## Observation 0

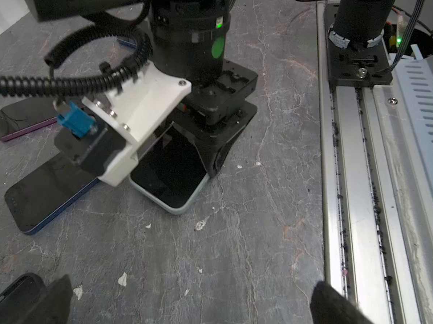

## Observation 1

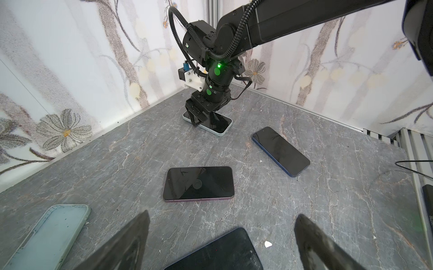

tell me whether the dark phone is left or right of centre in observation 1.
Right.
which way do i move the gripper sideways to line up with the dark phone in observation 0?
Left.
